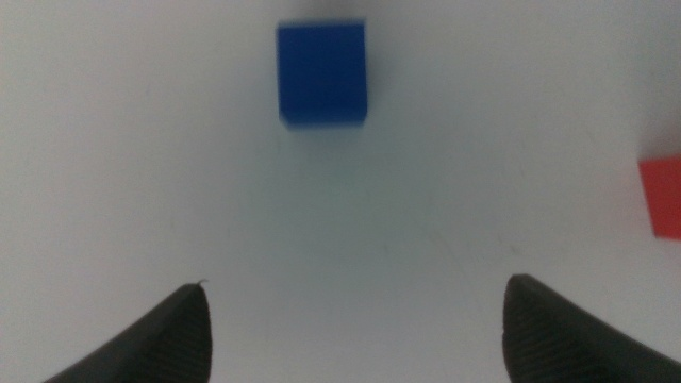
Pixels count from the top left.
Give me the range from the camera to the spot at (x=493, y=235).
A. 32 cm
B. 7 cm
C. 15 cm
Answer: A
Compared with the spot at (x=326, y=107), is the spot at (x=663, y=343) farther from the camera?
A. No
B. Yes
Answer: B
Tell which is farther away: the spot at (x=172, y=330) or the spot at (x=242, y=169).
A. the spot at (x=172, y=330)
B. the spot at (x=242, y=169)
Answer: B
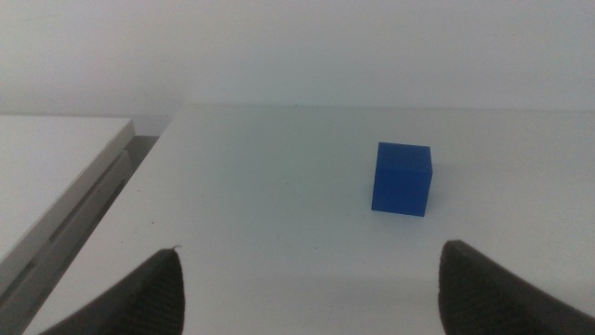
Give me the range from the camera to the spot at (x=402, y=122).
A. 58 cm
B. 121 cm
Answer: A
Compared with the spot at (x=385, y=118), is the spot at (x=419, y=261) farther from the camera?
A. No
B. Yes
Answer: A
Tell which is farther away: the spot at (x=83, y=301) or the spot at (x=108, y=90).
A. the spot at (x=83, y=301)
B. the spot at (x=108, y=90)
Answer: B
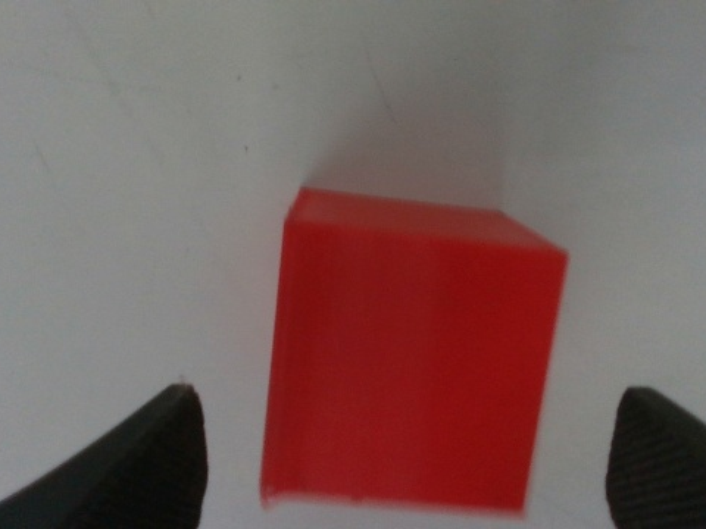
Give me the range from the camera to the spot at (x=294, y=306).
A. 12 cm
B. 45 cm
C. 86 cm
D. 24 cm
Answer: A
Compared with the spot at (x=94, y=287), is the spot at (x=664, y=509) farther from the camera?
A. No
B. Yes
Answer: A
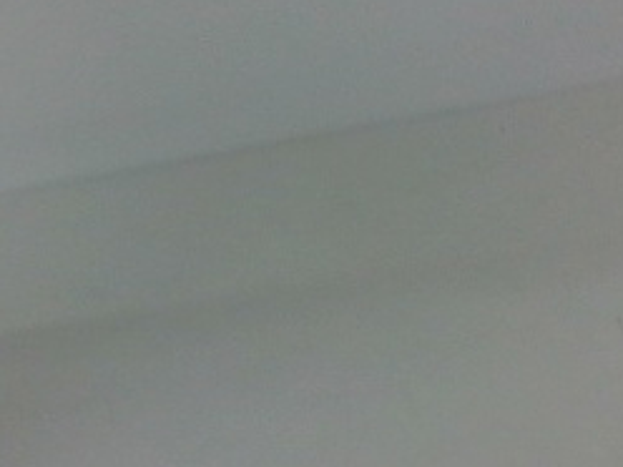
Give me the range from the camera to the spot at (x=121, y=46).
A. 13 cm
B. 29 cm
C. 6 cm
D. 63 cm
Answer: D
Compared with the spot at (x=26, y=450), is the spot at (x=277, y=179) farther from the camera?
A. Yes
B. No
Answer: A
